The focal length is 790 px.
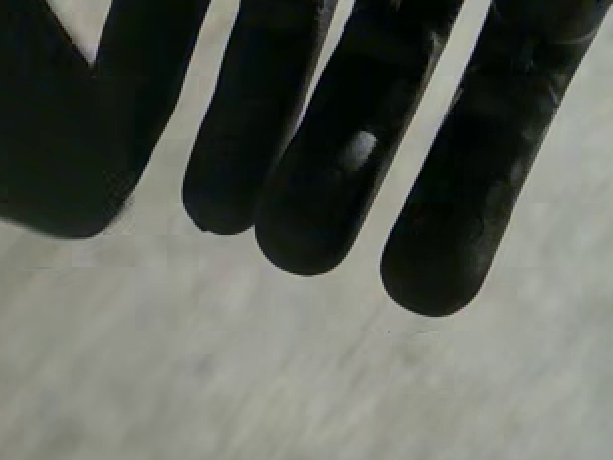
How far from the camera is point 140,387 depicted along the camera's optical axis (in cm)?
55.9

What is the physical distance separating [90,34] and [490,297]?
404 mm

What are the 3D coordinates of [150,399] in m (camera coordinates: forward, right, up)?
(0.556, -0.113, -0.123)

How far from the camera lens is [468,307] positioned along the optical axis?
0.64 m

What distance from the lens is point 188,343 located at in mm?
579

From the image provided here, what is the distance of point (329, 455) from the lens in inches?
22.16

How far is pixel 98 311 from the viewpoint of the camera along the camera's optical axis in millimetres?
577

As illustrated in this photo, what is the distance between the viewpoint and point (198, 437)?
55.0 centimetres

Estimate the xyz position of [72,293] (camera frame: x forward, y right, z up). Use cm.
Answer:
(58.0, -17.8, -4.8)

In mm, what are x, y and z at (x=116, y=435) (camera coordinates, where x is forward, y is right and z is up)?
(540, -135, -147)

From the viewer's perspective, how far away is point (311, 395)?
0.58 m

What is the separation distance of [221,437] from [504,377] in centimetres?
22.0

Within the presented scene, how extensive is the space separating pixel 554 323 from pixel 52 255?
39.5cm

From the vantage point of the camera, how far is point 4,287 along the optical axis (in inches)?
22.49

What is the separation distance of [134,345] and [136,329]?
12mm

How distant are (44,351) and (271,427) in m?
0.18

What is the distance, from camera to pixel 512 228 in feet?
2.20

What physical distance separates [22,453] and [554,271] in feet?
1.43
